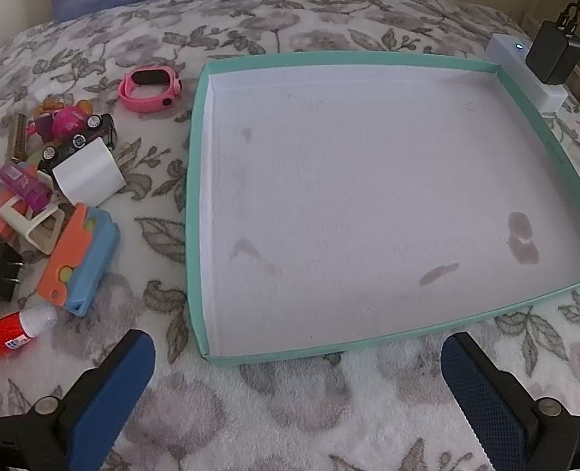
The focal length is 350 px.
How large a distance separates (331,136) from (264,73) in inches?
3.33

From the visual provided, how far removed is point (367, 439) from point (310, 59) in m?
0.280

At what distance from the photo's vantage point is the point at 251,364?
0.578ft

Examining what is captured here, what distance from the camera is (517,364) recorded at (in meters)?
0.171

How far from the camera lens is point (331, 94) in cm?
27.2

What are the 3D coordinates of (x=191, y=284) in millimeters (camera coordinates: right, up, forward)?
(-50, -25, 168)

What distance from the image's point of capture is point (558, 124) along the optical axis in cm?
28.0

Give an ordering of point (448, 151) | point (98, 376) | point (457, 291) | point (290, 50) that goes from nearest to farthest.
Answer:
point (98, 376) < point (457, 291) < point (448, 151) < point (290, 50)

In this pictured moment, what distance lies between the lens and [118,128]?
262 millimetres

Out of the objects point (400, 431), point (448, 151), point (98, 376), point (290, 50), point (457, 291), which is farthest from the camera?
point (290, 50)

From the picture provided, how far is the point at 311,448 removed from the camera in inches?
6.05

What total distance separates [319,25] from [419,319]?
1.084 feet

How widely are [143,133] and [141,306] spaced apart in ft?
0.485

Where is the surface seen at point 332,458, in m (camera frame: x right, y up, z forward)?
(0.022, -0.117, 0.151)

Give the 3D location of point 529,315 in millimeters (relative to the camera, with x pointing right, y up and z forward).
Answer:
(161, -55, 185)

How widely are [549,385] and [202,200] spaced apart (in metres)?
0.260

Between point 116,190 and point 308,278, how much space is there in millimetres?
153

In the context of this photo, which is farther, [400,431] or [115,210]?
[115,210]

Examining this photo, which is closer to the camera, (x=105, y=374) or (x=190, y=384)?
(x=105, y=374)

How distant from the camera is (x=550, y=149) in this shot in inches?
9.10

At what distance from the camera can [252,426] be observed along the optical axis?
0.160m

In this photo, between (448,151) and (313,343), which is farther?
(448,151)

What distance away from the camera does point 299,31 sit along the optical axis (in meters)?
0.332
